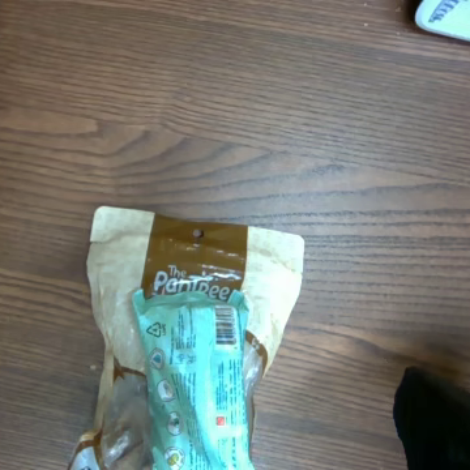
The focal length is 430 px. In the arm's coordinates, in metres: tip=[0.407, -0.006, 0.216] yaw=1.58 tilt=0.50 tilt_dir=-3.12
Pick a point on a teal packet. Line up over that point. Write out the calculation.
Teal packet: pixel (191, 324)
Going straight down, the gripper lands at: (188, 299)
Offset right in the image ≈ 0.003 m
Offset up in the image ≈ -0.015 m
Image right, in the arm's axes = (cos(yaw), sin(yaw)) = (cos(1.58), sin(1.58)) = (-0.009, 1.000)
Image up, in the arm's axes = (-sin(yaw), cos(yaw)) = (-1.000, -0.009)
Move = offset right × image right + offset up × image up = 0.003 × (-0.009, 1.000) + (-0.015) × (-1.000, -0.009) = (0.015, 0.003) m
Goal = tip + move = (0.407, -0.006) + (0.015, 0.003) = (0.422, -0.003) m
Distance to move = √(0.015² + 0.003²) = 0.015 m
Lined up before the move (within 0.02 m)? 0.015 < 0.02, so yes
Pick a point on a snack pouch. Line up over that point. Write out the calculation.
Snack pouch: pixel (222, 265)
Going straight down, the gripper lands at: (188, 299)
Offset right in the image ≈ 0.023 m
Offset up in the image ≈ 0.021 m
Image right, in the arm's axes = (cos(yaw), sin(yaw)) = (cos(1.58), sin(1.58)) = (-0.009, 1.000)
Image up, in the arm's axes = (-sin(yaw), cos(yaw)) = (-1.000, -0.009)
Move = offset right × image right + offset up × image up = 0.023 × (-0.009, 1.000) + 0.021 × (-1.000, -0.009) = (-0.021, 0.023) m
Goal = tip + move = (0.407, -0.006) + (-0.021, 0.023) = (0.386, 0.017) m
Distance to move = √((-0.021)² + 0.023²) = 0.031 m
Lined up before the move (within 0.02 m)? 0.031 ≥ 0.02, so no
